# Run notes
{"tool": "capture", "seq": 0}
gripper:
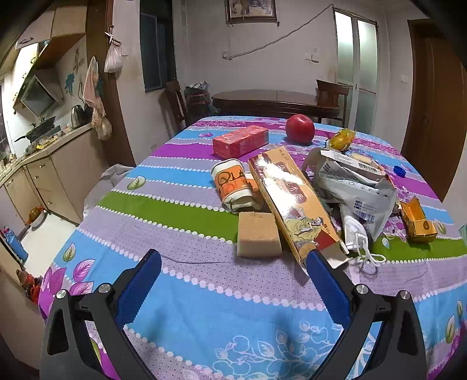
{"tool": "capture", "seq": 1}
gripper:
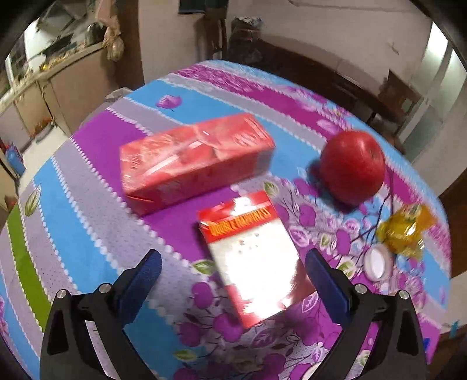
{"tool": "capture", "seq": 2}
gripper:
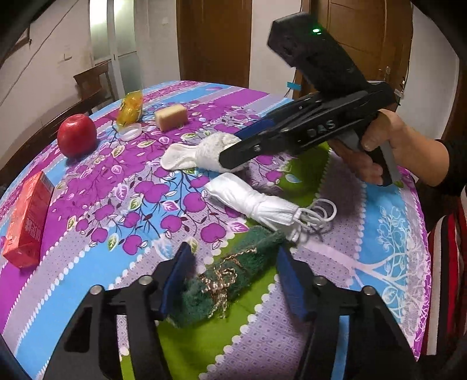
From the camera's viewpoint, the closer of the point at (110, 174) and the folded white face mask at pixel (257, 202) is the folded white face mask at pixel (257, 202).
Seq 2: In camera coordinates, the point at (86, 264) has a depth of 10.8 cm.
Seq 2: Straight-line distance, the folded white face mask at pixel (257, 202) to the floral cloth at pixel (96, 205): 16.5 cm.
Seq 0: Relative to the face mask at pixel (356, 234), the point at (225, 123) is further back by 43.1 cm.
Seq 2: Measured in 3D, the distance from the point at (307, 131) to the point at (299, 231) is 7.3 cm.
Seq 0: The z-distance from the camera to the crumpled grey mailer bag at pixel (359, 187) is 18.2 cm.
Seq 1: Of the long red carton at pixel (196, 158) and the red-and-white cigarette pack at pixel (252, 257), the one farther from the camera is the long red carton.
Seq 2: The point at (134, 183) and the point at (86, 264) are 9.9 cm apart.
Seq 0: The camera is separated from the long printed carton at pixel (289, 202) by 19.2 cm.
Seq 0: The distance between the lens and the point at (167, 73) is 162.8 cm.
